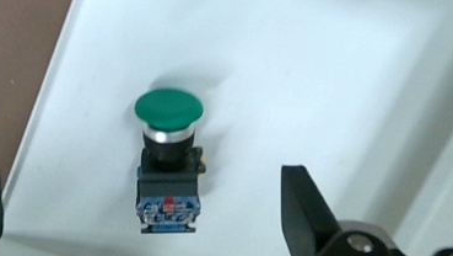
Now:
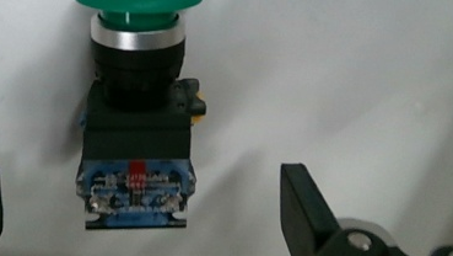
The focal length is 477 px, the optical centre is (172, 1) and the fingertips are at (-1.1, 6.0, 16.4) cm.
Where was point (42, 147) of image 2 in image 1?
[113, 185]
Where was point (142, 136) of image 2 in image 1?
[171, 185]
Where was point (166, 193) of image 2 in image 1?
[184, 214]
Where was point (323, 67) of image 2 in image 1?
[276, 138]
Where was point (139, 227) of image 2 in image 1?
[170, 231]
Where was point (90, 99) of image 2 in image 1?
[141, 161]
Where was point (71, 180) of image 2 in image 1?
[132, 206]
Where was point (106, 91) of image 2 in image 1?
[151, 160]
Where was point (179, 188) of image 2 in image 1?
[192, 211]
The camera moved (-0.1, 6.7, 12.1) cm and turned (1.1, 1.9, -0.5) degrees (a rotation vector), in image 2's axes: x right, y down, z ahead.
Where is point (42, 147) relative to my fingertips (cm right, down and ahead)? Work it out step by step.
In image 1: (113, 185)
Lens distortion: small
With the camera's turn undone = (113, 185) rotated by (-1.1, -1.9, 0.5) degrees = (95, 196)
Disparity in x = 95 - 42 = 53 px
Pixels from centre = 95 - 172 = -77 px
Depth = (focal length * move right - pixels from centre * move ahead) / disparity = (477 * (-0.1) - (-77) * 12.1) / 53 = (-47.7 - (-931.7)) / 53 = 884 / 53 = 16.7 cm
Right of the camera = (x - centre x) * depth / focal length = (42 - 172) * 16.7 / 477 = -4.6 cm
Down from the camera = (y - centre y) * depth / focal length = (147 - 1) * 16.7 / 477 = 5.1 cm
Offset = (right, down, depth) - fingertips = (-4.6, 5.1, 16.7) - (-1.1, 6.0, 16.4) = (-3.5, -0.9, 0.3) cm
Would closing now pinch that exact spot? maybe
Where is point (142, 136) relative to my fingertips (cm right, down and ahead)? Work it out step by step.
In image 1: (171, 185)
Lens distortion: small
With the camera's turn undone = (171, 185) rotated by (-1.1, -1.9, 0.5) degrees = (153, 196)
Disparity in y = 196 - 136 = 60 px
Pixels from centre = 196 - 1 = 195 px
Depth = (focal length * move down - pixels from centre * move ahead) / disparity = (477 * 6.7 - 195 * 12.1) / 60 = (3195.9 - 2359.5) / 60 = 836.4 / 60 = 13.9 cm
Right of the camera = (x - centre x) * depth / focal length = (142 - 172) * 13.9 / 477 = -0.9 cm
Down from the camera = (y - centre y) * depth / focal length = (136 - 1) * 13.9 / 477 = 3.9 cm
Offset = (right, down, depth) - fingertips = (-0.9, 3.9, 13.9) - (-1.1, 6.0, 16.4) = (0.2, -2.1, -2.5) cm
Would closing now pinch that exact spot? no
